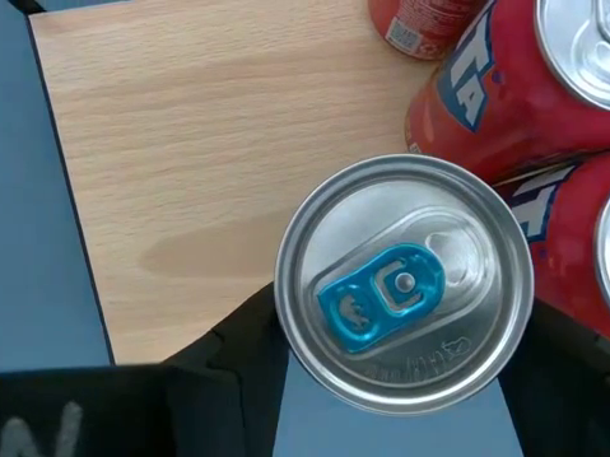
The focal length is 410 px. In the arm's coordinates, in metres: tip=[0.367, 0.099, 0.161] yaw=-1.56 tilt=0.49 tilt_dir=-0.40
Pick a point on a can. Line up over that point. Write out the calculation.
Can: at (562, 74)
Spot straight below the gripper: (394, 299)
Gap right in the image ≈ 0.046 m
Gap up in the image ≈ 0.063 m
Image right, in the arm's axes = (cos(yaw), sin(yaw)) = (cos(-1.56), sin(-1.56)) = (0.011, -1.000)
Image up, in the arm's axes = (-sin(yaw), cos(yaw)) = (1.000, 0.011)
Move = gap right × image right + gap up × image up = 0.046 × (0.011, -1.000) + 0.063 × (1.000, 0.011) = (0.064, -0.045) m
Target = tip + move = (0.367, 0.099) + (0.064, -0.045) = (0.431, 0.054) m
Length of the move = √(0.064² + (-0.045)²) = 0.078 m
Lined up already (within 0.02 m)? 0.078 ≥ 0.02, so no
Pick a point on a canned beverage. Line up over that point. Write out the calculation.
Canned beverage: at (404, 267)
Spot straight below the gripper: (394, 299)
Gap right in the image ≈ -0.005 m (measured in the arm's xy plane; from this camera angle, the point appears right of the landing spot)
Gap up in the image ≈ 0.009 m
Image right, in the arm's axes = (cos(yaw), sin(yaw)) = (cos(-1.56), sin(-1.56)) = (0.011, -1.000)
Image up, in the arm's axes = (-sin(yaw), cos(yaw)) = (1.000, 0.011)
Move = gap right × image right + gap up × image up = -0.005 × (0.011, -1.000) + 0.009 × (1.000, 0.011) = (0.009, 0.005) m
Target = tip + move = (0.367, 0.099) + (0.009, 0.005) = (0.376, 0.104) m
Length of the move = √(0.009² + 0.005²) = 0.010 m
Lined up already (within 0.02 m)? 0.010 < 0.02, so yes
